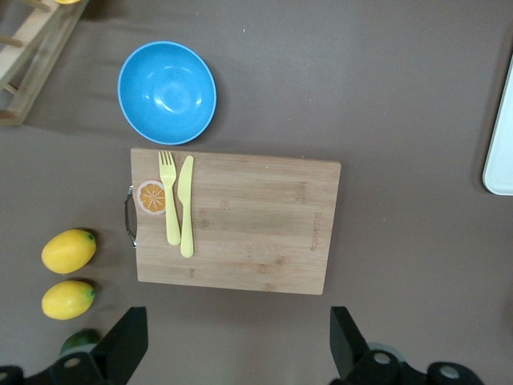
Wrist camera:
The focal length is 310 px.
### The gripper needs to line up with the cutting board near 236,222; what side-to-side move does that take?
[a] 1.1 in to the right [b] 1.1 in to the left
[b]

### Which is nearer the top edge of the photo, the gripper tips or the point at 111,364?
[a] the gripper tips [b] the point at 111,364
[a]

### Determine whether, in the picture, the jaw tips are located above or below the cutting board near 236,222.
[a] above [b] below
[b]

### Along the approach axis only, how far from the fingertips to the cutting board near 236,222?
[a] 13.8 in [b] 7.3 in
[a]

